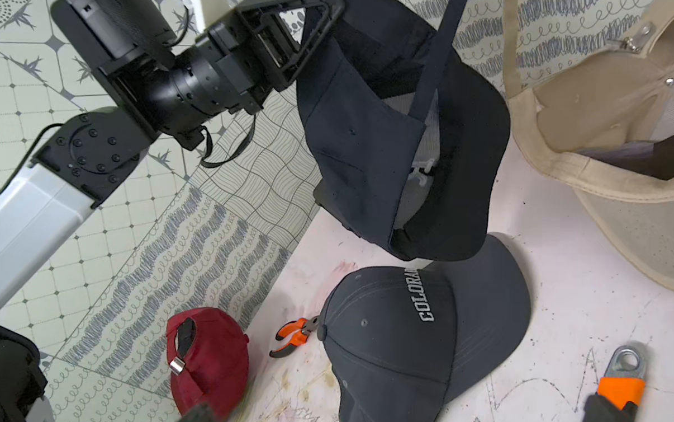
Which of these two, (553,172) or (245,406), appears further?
(245,406)

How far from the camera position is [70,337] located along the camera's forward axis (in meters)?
0.747

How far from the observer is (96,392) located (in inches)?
30.47

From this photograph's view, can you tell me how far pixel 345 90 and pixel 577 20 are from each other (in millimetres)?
294

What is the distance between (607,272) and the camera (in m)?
0.311

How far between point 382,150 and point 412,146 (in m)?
0.028

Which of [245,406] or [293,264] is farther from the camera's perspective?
[293,264]

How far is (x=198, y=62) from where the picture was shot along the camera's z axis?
33.7 cm

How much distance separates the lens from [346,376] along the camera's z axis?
1.223 feet

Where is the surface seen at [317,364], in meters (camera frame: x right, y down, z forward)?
(-0.024, 0.216, 0.582)

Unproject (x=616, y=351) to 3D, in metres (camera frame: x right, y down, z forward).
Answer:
(0.224, 0.105, 0.270)

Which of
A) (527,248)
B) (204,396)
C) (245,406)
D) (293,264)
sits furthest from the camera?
(293,264)

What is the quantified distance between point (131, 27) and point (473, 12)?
0.380 m

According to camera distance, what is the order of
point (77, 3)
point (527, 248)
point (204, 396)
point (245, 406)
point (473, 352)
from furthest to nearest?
point (245, 406), point (204, 396), point (527, 248), point (473, 352), point (77, 3)

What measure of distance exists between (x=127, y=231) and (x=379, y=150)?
2.095 ft

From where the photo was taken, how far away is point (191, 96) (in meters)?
0.349

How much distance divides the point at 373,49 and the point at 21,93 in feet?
2.139

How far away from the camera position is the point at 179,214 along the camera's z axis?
31.70 inches

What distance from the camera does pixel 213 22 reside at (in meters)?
0.308

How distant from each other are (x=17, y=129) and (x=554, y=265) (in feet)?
2.707

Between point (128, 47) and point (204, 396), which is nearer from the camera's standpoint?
point (128, 47)

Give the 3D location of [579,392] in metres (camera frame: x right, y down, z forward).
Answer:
(0.200, 0.139, 0.282)

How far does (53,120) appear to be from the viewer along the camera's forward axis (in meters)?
0.713
